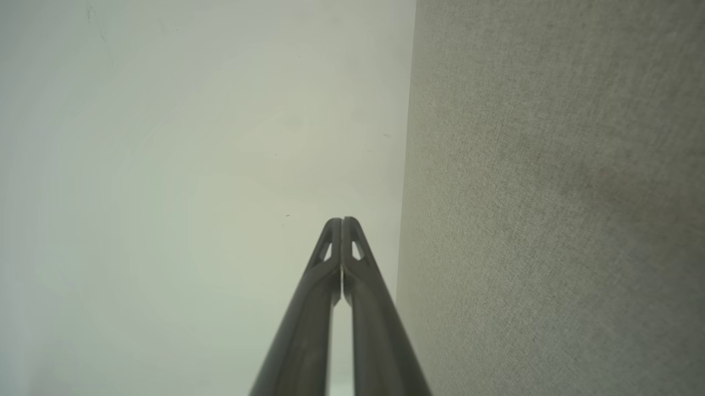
whats closer to the camera pixel <606, 124> or pixel <120, 185> pixel <606, 124>
How far back from the lens is pixel <614, 212>? Report lengths in centimetres. Just the number. 11.5
Which of pixel <520, 67> or pixel <483, 33> is the shorter distance from the camera? pixel <520, 67>
Tell me the distance from the camera to pixel <649, 295>. Report lengths in centimetres. Just the number. 10.3
